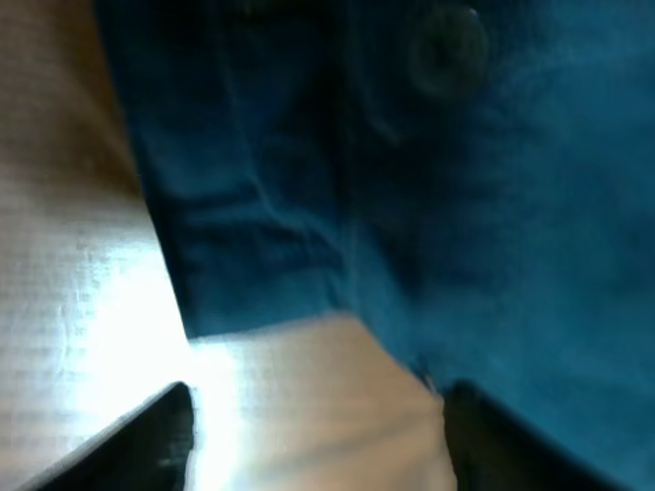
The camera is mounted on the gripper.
I'm trying to figure out how much farther back point 332,467 is than point 321,334. Any idea?
[A] 2.9 cm [B] 1.5 cm
A
Which is closer to the camera if you compare point 240,377 and point 126,298?
[A] point 126,298 [B] point 240,377
A
Report the depth value at point 265,386.
[A] 15.6 cm [B] 24.4 cm
A
what depth is point 269,442 at
[A] 34.4 cm [B] 8.1 cm [C] 16.7 cm
C
